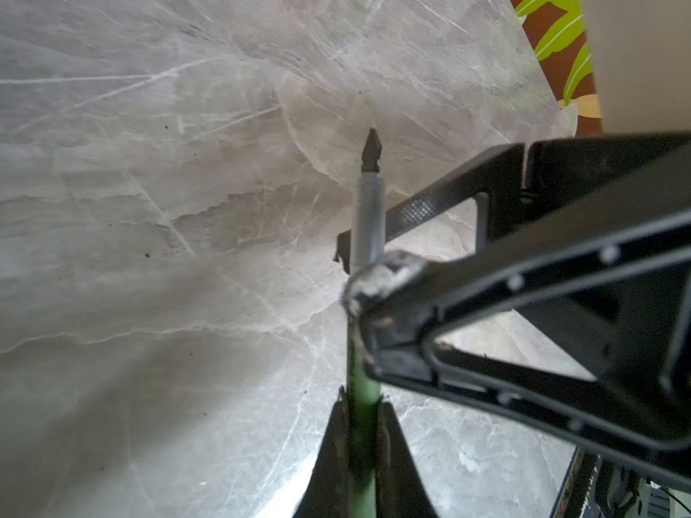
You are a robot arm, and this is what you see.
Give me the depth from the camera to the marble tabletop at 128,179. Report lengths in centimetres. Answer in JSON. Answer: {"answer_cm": 15.1}
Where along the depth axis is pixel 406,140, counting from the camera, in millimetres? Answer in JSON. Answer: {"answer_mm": 255}
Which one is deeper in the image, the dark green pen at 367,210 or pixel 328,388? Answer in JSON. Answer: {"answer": "pixel 328,388"}
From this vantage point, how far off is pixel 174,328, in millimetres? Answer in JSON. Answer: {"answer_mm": 147}
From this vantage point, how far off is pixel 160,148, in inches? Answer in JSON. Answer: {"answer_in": 6.4}
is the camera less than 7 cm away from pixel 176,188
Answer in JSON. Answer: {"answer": false}
